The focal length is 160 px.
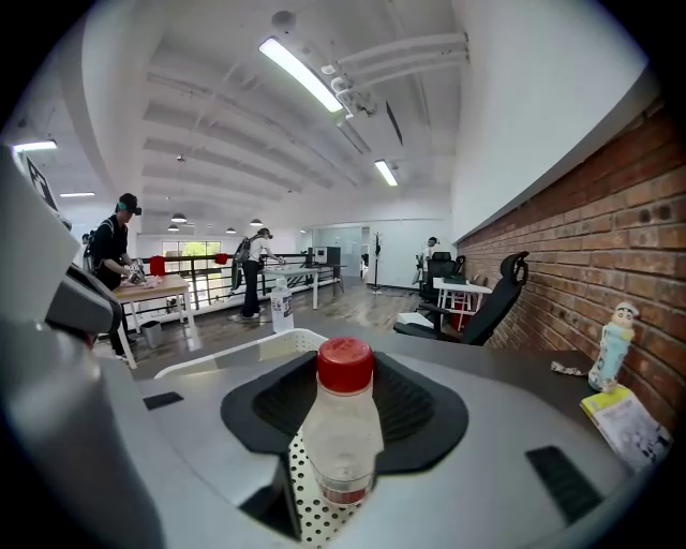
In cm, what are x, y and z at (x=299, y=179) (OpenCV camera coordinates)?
(-159.9, -323.2, 503.7)

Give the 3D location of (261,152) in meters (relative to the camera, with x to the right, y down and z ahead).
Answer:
(-2.028, -2.875, 3.085)

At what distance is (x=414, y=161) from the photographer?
9.981 feet

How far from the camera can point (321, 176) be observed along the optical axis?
4833 millimetres

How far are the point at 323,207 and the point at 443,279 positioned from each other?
5.072 m

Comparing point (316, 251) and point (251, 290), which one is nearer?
point (251, 290)

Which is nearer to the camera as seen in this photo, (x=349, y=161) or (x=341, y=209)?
(x=349, y=161)

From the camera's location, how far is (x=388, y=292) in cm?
446.2

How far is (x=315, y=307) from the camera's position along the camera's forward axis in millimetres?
3013

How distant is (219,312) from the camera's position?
2465mm

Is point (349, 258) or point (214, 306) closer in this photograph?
point (214, 306)

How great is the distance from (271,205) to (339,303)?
4838 millimetres

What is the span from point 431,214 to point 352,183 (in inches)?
103.07

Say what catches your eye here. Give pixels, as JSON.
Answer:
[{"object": "bottle", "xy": [341, 429]}]

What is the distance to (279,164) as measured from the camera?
11.899 ft

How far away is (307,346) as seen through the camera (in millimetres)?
291

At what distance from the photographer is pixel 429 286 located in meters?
2.635

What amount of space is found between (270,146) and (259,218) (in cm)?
322.8
